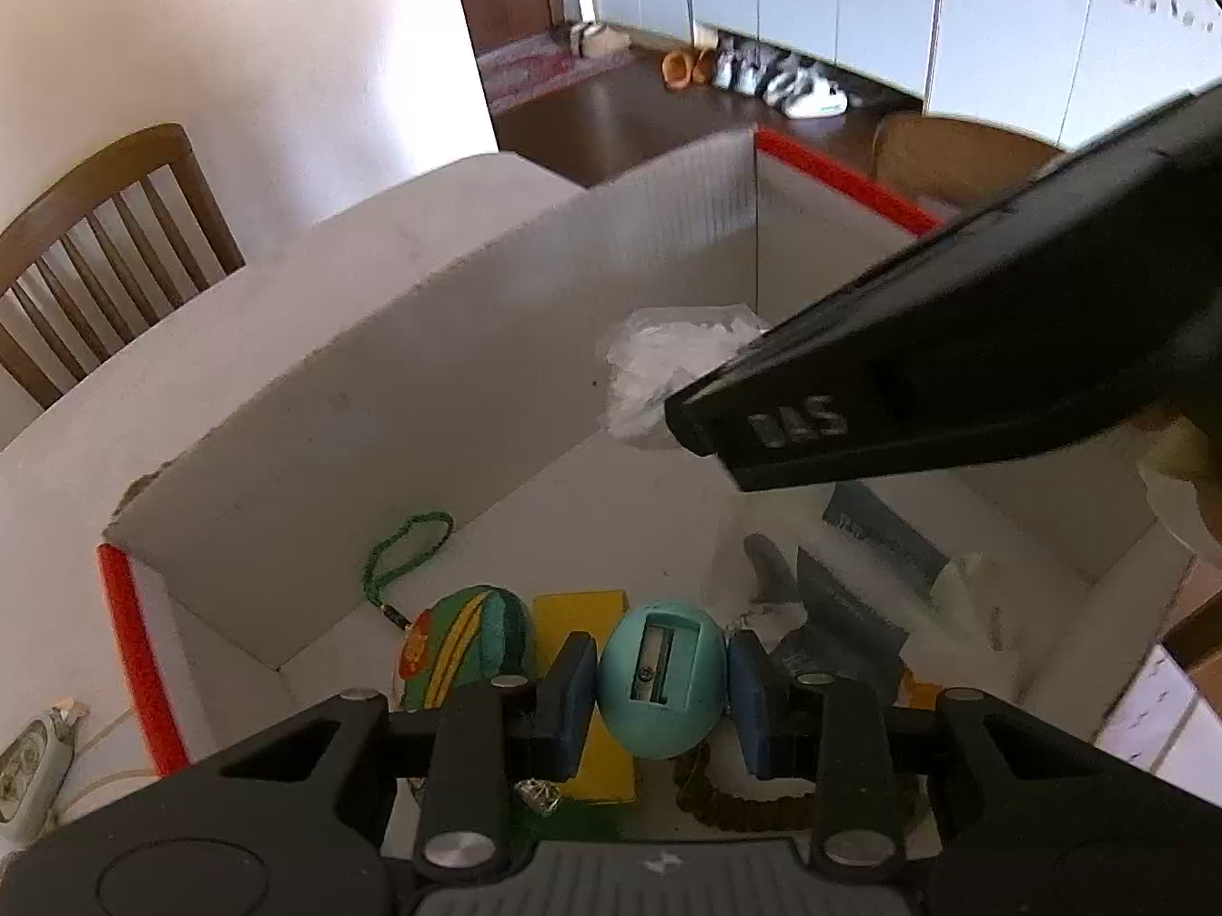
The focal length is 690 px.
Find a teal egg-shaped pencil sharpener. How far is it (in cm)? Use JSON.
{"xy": [661, 679], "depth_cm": 13.1}
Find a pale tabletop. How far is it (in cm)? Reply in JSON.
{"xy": [241, 308], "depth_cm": 38.0}
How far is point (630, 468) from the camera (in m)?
0.282
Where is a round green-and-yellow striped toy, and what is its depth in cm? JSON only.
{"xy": [473, 640], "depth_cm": 18.2}
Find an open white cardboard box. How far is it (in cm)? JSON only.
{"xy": [450, 390], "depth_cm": 22.9}
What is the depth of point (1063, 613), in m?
0.227
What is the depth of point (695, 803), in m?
0.197
